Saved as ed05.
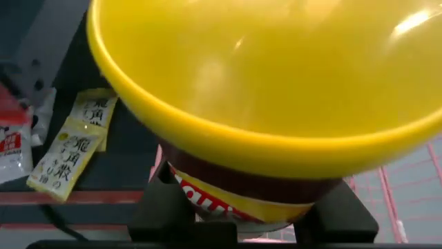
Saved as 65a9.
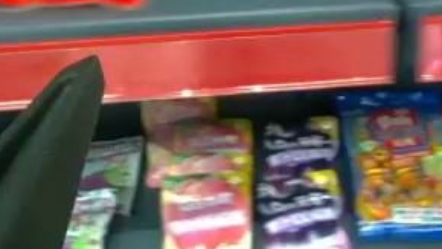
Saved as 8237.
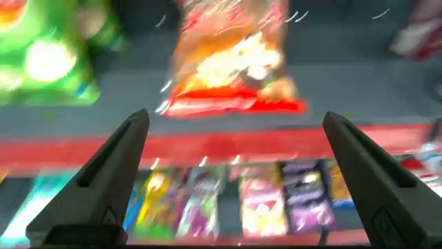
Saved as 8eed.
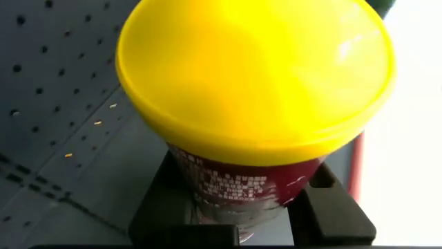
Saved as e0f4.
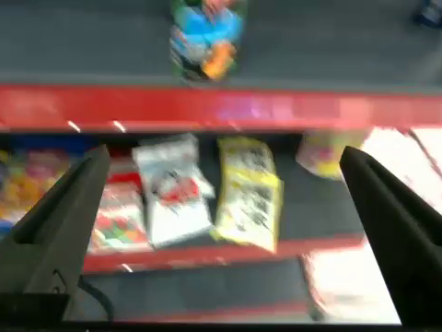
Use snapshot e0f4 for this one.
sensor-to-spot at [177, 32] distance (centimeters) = 26.8
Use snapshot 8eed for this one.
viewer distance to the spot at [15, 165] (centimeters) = 20.0
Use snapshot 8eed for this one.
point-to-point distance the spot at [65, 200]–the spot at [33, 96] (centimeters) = 12.2
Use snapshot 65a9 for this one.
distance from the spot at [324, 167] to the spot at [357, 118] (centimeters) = 9.0
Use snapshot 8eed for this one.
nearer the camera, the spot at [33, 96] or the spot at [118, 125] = spot at [33, 96]
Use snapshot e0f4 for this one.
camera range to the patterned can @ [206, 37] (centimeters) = 25.9
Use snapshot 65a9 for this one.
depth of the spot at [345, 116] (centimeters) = 71.7
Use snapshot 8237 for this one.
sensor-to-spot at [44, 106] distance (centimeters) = 30.4
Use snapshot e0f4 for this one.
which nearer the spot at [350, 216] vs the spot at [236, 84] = spot at [236, 84]
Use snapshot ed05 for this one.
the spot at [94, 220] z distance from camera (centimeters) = 90.7
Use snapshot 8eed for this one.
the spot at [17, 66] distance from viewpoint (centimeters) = 17.9
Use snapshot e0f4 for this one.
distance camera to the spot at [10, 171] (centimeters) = 61.9
